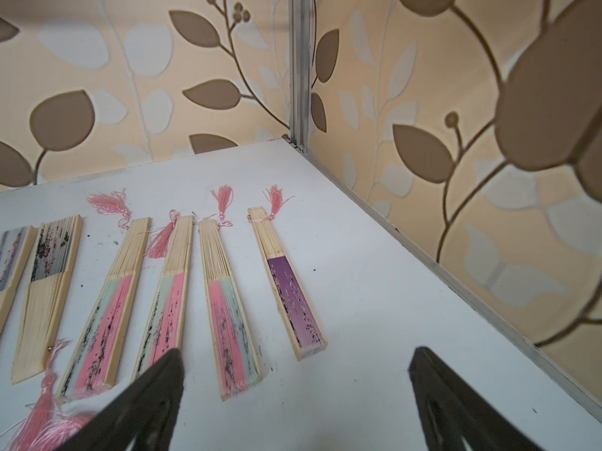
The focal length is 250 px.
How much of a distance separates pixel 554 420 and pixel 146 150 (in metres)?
0.659

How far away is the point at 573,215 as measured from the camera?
20.7cm

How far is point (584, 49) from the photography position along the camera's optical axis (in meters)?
0.175

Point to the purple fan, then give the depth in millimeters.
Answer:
(294, 304), 256 millimeters

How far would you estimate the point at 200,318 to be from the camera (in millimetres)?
245

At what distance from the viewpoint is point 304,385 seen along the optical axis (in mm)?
205

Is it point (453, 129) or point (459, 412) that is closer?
point (459, 412)

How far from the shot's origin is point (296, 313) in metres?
0.248

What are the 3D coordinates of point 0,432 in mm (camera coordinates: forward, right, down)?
(171, -210, 135)

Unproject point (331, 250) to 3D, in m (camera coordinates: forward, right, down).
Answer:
(0.330, 0.039, 0.030)

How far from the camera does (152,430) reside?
0.265 ft

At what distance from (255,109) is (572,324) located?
589mm

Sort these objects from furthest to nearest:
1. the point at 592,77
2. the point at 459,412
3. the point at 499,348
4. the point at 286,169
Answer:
the point at 286,169, the point at 499,348, the point at 592,77, the point at 459,412

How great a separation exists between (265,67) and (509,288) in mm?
549

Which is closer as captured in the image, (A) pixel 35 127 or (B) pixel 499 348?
(B) pixel 499 348

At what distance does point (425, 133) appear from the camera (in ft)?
0.968

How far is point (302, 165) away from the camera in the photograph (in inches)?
19.92

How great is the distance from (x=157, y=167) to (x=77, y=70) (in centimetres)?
18.1
